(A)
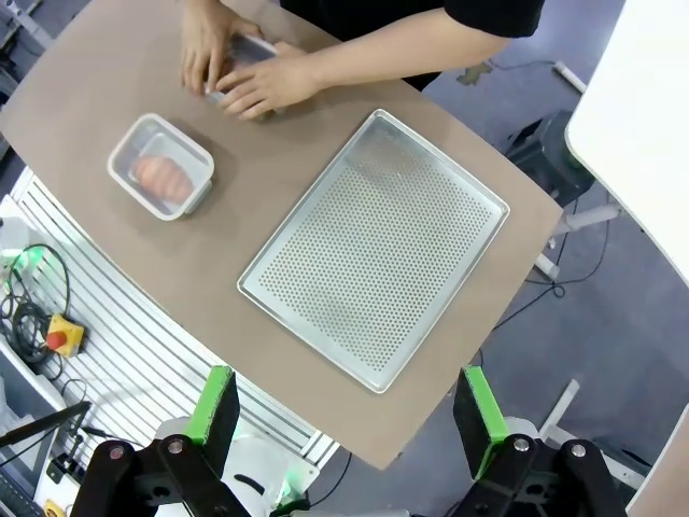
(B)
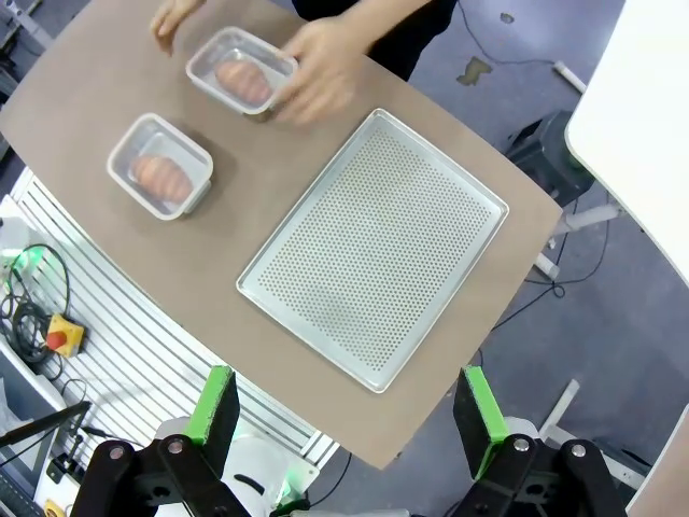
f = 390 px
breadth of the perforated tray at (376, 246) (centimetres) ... 30.8
